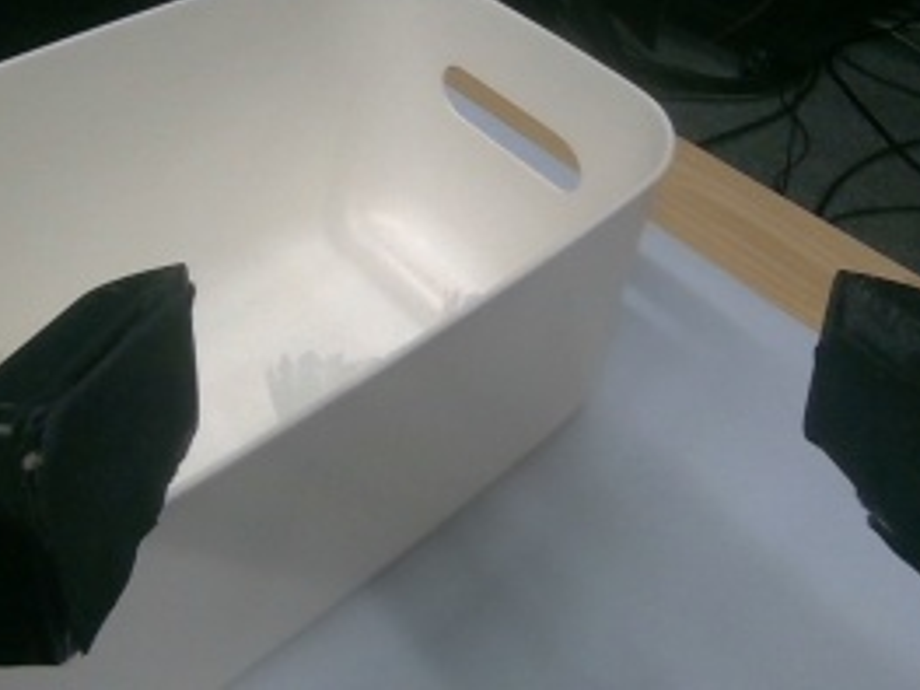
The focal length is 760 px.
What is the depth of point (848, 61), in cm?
163.1
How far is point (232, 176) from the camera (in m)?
0.354
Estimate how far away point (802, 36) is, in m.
1.474
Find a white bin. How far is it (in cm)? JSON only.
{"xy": [232, 138], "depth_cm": 34.2}
